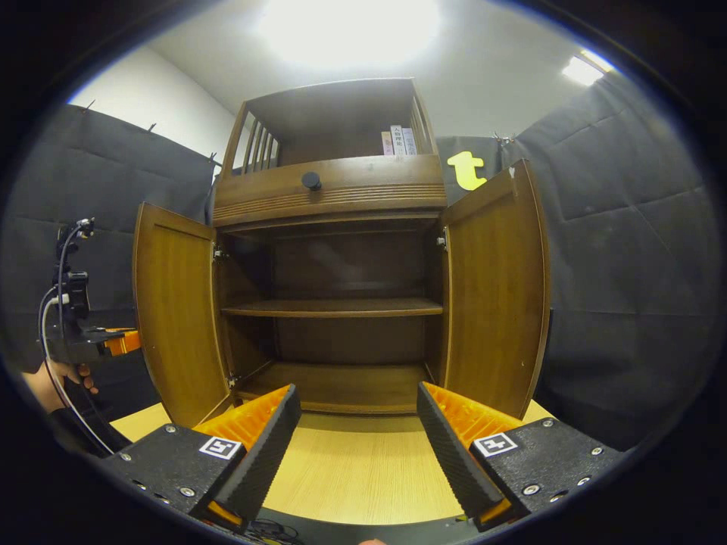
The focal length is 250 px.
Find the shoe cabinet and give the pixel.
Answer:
(329, 228)

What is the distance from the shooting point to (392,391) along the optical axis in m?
0.592

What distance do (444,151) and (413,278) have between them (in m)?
0.932

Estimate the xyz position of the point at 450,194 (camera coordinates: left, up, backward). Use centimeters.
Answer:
(-45.0, 45.6, -114.2)

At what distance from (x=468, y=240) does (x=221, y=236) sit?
55.2cm

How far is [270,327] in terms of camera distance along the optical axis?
2.645ft

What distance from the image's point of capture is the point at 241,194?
1.654 ft

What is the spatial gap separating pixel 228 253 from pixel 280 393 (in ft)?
1.773

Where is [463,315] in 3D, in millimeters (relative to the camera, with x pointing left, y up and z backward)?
(-181, -86, -404)

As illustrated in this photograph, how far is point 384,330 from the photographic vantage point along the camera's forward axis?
0.838 metres

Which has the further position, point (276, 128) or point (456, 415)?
point (276, 128)

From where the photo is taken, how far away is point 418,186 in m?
0.482

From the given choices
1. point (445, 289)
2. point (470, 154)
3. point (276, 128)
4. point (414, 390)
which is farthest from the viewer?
point (470, 154)

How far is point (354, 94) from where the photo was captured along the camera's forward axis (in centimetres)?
61.5

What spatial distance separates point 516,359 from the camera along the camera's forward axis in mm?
228

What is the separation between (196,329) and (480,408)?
0.530 metres

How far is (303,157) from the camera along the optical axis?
2.854ft
